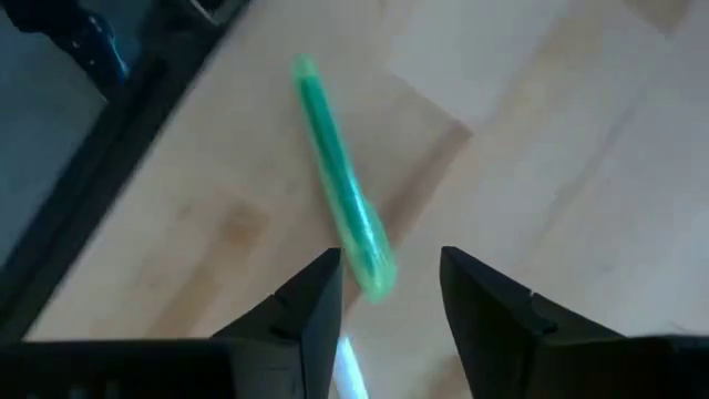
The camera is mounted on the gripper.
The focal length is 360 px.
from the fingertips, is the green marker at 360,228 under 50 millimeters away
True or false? true
